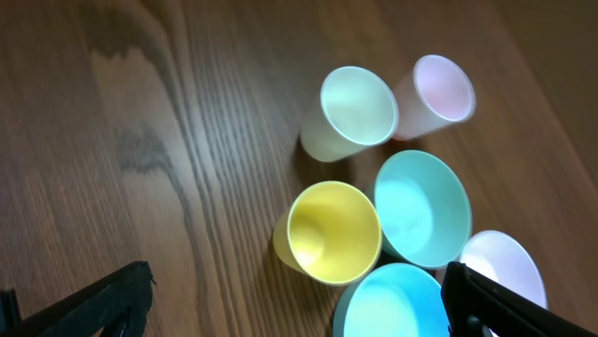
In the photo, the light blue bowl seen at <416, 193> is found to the right of the gripper.
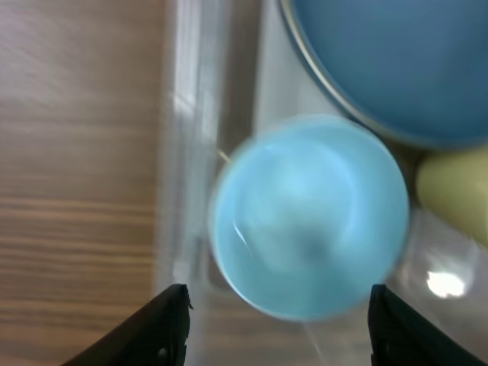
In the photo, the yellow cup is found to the right of the gripper.
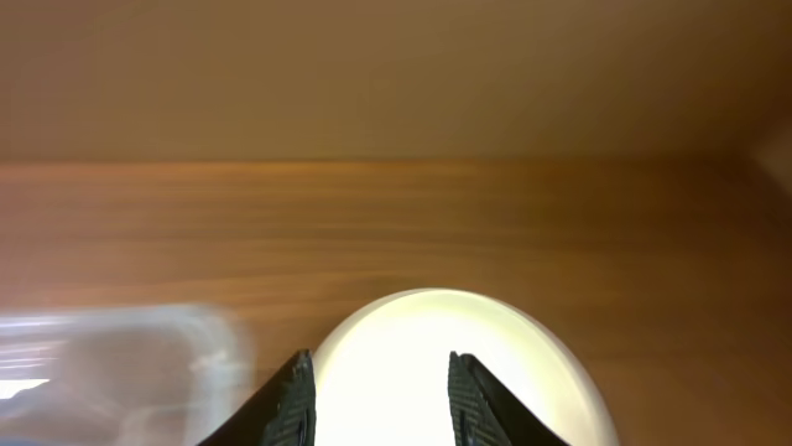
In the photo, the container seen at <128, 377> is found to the left of the gripper.
